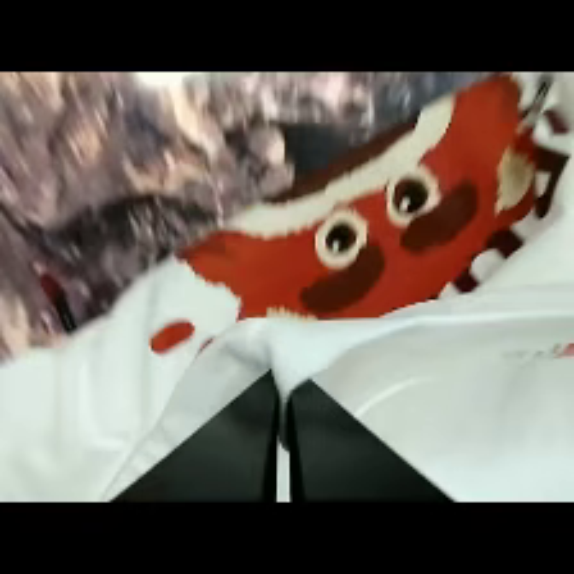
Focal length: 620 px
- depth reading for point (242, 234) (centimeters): 30.9
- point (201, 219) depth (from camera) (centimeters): 31.1
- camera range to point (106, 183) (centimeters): 31.1
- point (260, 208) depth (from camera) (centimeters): 30.9
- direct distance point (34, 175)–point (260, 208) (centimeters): 11.5
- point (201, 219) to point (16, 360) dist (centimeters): 11.9
